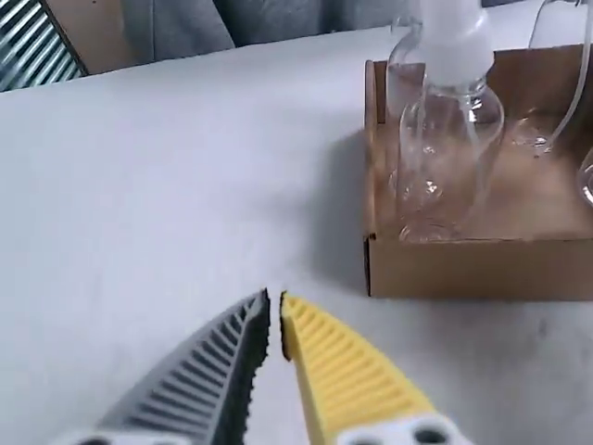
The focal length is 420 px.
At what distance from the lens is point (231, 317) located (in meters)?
0.114

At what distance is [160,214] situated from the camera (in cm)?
26.1

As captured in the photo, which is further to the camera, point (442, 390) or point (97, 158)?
point (97, 158)

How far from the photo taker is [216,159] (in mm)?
287

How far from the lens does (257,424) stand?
0.581ft

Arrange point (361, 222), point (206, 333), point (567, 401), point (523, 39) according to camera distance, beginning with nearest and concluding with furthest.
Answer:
point (206, 333), point (567, 401), point (361, 222), point (523, 39)

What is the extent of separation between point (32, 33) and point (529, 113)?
0.929m

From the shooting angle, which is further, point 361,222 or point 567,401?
point 361,222

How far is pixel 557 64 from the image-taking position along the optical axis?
254 mm

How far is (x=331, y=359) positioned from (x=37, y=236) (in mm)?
237

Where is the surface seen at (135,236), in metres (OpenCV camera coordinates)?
(-0.097, 0.008, 0.252)

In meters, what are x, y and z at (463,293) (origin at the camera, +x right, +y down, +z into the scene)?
(0.079, 0.033, 0.198)

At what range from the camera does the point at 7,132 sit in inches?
13.61

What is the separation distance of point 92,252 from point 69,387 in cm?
8.0

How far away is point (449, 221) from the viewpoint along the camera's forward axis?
227 mm

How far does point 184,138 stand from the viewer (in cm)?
30.7

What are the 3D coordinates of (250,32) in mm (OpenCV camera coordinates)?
(-47, -193, 424)

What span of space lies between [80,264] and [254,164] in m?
0.121

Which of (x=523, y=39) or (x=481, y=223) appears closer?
(x=481, y=223)

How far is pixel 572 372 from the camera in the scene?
0.173 m

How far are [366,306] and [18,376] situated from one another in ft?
0.571

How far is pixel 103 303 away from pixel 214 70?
0.224 meters

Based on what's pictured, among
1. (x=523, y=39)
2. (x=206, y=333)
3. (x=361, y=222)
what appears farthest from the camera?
(x=523, y=39)
